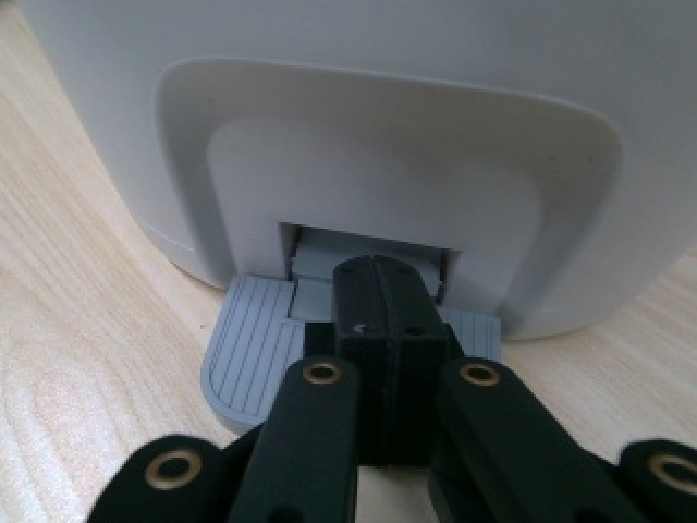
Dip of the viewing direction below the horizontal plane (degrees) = 52 degrees
